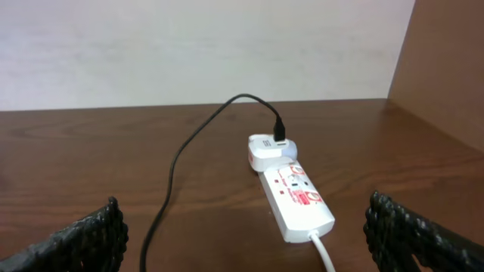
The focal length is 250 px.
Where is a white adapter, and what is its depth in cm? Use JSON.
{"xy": [305, 218], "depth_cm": 28.3}
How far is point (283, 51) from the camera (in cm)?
58.7
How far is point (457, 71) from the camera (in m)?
0.494
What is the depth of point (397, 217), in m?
0.079
